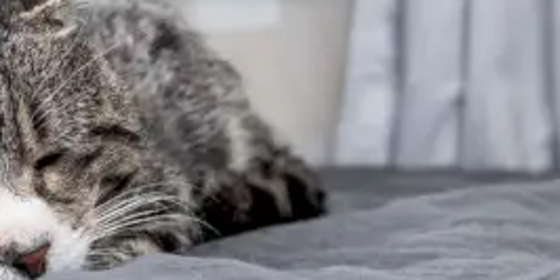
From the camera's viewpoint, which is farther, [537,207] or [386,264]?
[537,207]

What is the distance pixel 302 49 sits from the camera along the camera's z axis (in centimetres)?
253

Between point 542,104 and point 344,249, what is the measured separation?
1.06 meters

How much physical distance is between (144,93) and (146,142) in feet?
0.85

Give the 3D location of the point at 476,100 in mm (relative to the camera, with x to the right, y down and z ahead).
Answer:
(304, -62, 2325)

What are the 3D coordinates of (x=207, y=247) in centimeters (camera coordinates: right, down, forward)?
(-7, 10, 141)

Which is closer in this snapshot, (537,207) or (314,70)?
(537,207)

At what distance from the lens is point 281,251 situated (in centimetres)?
135

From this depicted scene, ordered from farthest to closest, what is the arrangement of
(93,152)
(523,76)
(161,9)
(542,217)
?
(523,76) → (161,9) → (542,217) → (93,152)

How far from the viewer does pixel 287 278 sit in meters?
0.91

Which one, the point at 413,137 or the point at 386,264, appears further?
the point at 413,137

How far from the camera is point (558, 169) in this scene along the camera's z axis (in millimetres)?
2280

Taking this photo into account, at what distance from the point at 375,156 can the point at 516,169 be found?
245mm

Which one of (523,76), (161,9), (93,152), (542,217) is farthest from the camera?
(523,76)

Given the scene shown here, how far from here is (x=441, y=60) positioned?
7.71 feet

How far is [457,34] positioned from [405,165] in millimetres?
221

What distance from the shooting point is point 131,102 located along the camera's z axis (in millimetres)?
1376

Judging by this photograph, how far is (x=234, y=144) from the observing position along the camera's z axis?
5.53 ft

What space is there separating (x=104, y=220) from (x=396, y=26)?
3.99 ft

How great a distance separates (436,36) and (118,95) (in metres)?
1.08

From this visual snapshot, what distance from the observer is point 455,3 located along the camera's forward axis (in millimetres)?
2339

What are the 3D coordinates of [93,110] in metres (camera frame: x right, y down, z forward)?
(-0.16, -0.03, 1.27)

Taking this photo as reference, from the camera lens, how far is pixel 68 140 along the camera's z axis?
122 centimetres
